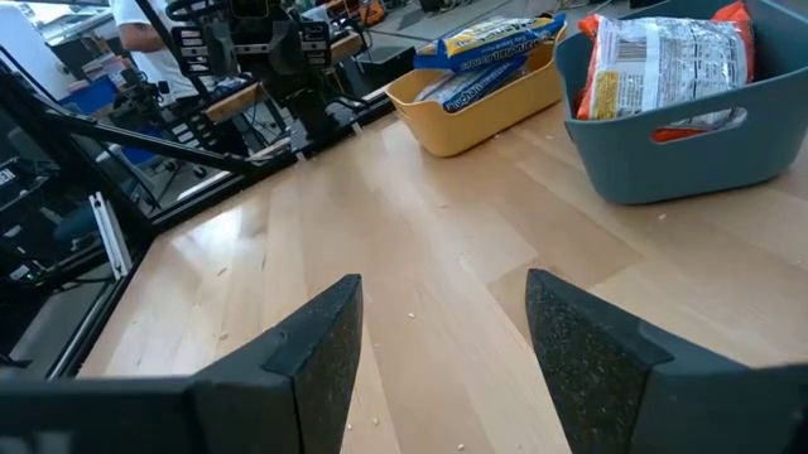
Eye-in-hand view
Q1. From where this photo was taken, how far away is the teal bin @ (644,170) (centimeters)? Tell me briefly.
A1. I'd estimate 27.1 centimeters.

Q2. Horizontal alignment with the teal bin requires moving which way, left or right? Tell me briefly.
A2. The teal bin? right.

